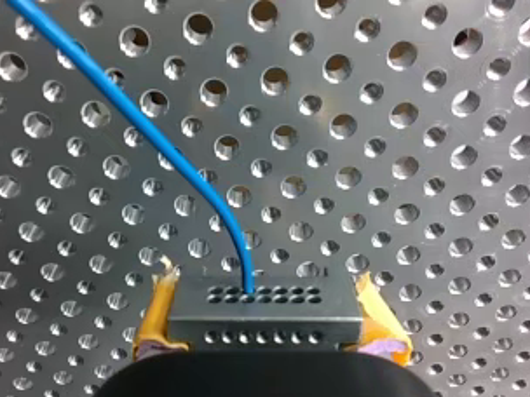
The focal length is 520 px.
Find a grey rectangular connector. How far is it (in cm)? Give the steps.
Position in the image: (300, 314)
Edges: (171, 313), (360, 313)
Apparent size = 360 - 171 = 189 px
True size ≈ 3.9 cm
Depth = focal length · true size / apparent size = 520 · 3.9 / 189 = 10.7 cm
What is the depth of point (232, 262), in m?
0.213
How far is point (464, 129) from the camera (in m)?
0.180
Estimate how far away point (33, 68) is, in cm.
16.6
